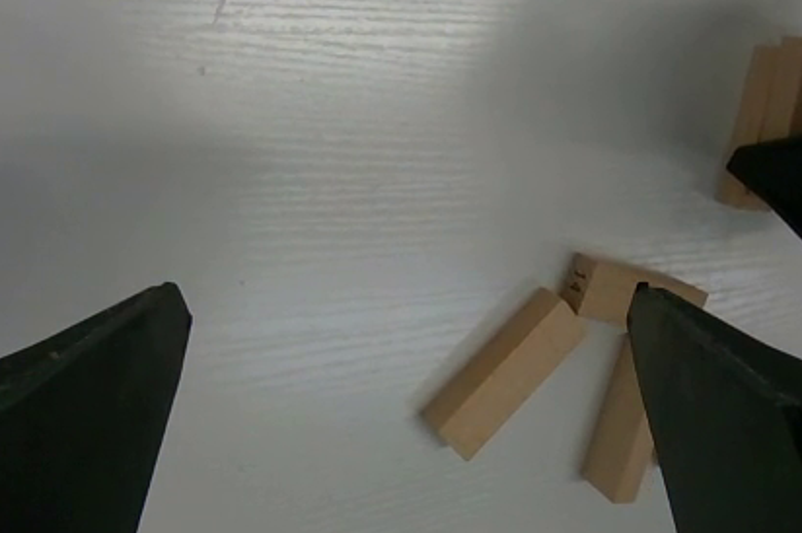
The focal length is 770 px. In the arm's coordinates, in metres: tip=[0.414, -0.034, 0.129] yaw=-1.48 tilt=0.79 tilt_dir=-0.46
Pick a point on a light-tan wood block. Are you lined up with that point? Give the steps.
Light-tan wood block: pixel (621, 446)
Spot straight below the gripper: (246, 195)
Error right in the image ≈ 0.163 m
Error up in the image ≈ -0.134 m
Image right, in the arm's axes = (cos(yaw), sin(yaw)) = (cos(-1.48), sin(-1.48)) = (0.091, -0.996)
Image up, in the arm's axes = (-sin(yaw), cos(yaw)) = (0.996, 0.091)
Move = error right × image right + error up × image up = 0.163 × (0.091, -0.996) + (-0.134) × (0.996, 0.091) = (-0.119, -0.175) m
Goal = tip + move = (0.414, -0.034) + (-0.119, -0.175) = (0.295, -0.209) m
Distance to move = √((-0.119)² + (-0.175)²) = 0.212 m
Lined up (within 0.02 m)? 0.212 ≥ 0.02, so no
